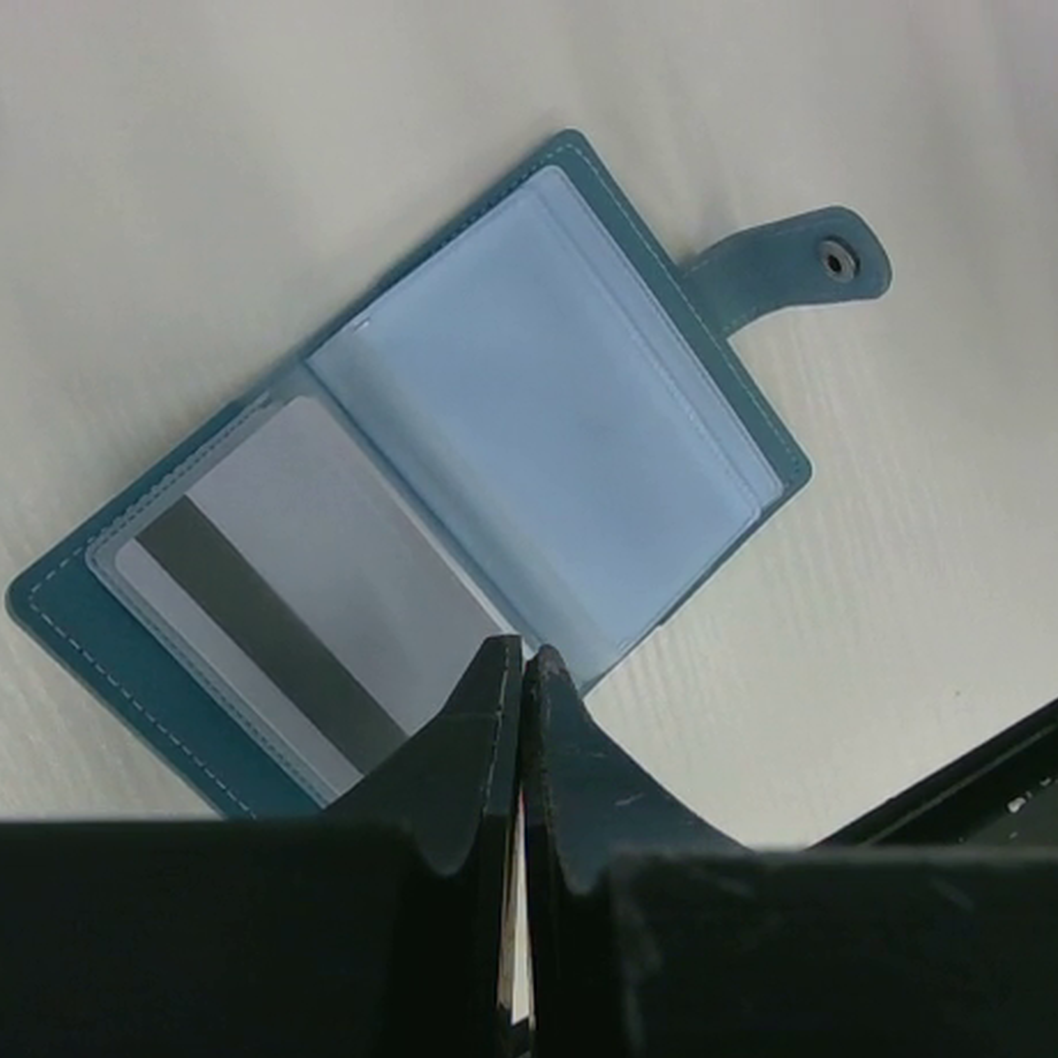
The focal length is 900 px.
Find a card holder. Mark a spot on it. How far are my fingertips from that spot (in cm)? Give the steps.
Where the fingertips would meet: pixel (518, 669), depth ≈ 14.9 cm
Card holder: pixel (530, 442), depth ≈ 19.9 cm
Forward = object depth - fingertip depth = 19.9 - 14.9 = 5.0 cm
Right of the fingertips ≈ 0.3 cm
Down from the fingertips ≈ -4.4 cm
Straight-line distance = √(forward² + right² + down²) = √(5.0² + 0.3² + (-4.4)²) = 6.7 cm
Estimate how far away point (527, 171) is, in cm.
19.8
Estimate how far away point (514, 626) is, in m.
0.20
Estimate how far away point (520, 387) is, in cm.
19.7
